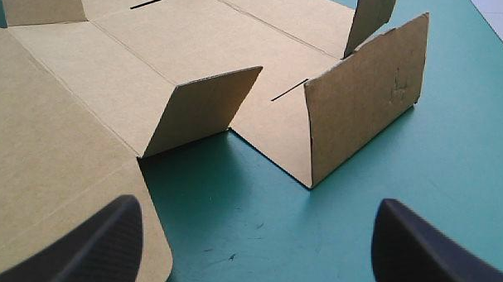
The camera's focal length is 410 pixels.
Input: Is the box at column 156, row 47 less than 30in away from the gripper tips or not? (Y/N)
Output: Y
